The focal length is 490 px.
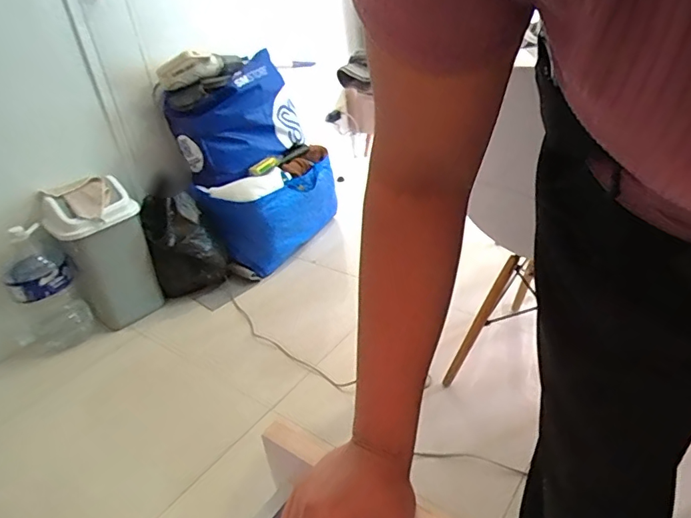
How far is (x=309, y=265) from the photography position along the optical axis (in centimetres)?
173.0

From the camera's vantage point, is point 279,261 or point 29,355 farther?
point 279,261

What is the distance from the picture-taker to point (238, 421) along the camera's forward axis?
1.18 meters

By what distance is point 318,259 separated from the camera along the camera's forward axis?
6.004 ft

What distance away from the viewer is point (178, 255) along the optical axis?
1496mm

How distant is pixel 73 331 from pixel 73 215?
0.37 meters

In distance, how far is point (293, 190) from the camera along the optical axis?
5.309 feet

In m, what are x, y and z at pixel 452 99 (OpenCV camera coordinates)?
(0.069, -0.104, 0.317)

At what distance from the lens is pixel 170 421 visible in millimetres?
1245

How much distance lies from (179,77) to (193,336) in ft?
2.58

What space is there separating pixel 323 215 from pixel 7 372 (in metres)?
1.07

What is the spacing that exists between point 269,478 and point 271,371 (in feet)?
1.05

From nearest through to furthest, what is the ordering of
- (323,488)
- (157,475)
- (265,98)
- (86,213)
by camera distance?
(323,488) → (157,475) → (86,213) → (265,98)

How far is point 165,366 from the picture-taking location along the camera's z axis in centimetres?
142.8

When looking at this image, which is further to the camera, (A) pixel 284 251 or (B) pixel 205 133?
(A) pixel 284 251

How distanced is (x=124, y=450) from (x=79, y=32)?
1.02 m

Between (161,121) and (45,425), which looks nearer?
(45,425)

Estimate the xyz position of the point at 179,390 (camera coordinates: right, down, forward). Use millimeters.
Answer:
(-450, 355, 1343)

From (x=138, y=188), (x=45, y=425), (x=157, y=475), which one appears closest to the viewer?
(x=157, y=475)

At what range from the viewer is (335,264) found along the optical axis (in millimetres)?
1869

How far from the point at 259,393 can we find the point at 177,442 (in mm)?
219

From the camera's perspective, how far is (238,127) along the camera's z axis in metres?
1.56

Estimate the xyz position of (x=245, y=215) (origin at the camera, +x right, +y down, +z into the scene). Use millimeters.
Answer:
(-319, -140, 1568)
